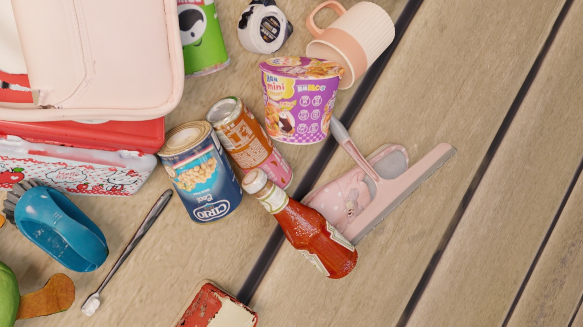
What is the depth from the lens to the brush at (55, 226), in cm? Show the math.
Edge pixels: (11, 189), (103, 263)
True size parallel to the image plane ≈ 12.4 cm
Size in the image = sqrt((103 - 11)^2 + (263 - 189)^2) = 118 px
Focal length ≈ 520 px
Distance = focal length * true size / size in the image = 520 * 12.4 / 118 = 54.6 cm
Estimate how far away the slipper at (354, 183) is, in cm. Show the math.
Edge pixels: (324, 217), (399, 144)
True size parallel to the image plane ≈ 17.1 cm
Size in the image = sqrt((399 - 324)^2 + (217 - 144)^2) = 105 px
Distance = focal length * true size / size in the image = 520 * 17.1 / 105 = 84.7 cm
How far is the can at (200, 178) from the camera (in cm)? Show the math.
Edge pixels: (178, 126), (225, 217)
True size parallel to the image plane ≈ 12.8 cm
Size in the image = sqrt((225 - 178)^2 + (217 - 126)^2) = 102 px
Distance = focal length * true size / size in the image = 520 * 12.8 / 102 = 65.3 cm
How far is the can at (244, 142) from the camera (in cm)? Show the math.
Edge pixels: (220, 99), (284, 188)
True size parallel to the image plane ≈ 14.7 cm
Size in the image = sqrt((284 - 220)^2 + (188 - 99)^2) = 110 px
Distance = focal length * true size / size in the image = 520 * 14.7 / 110 = 69.5 cm
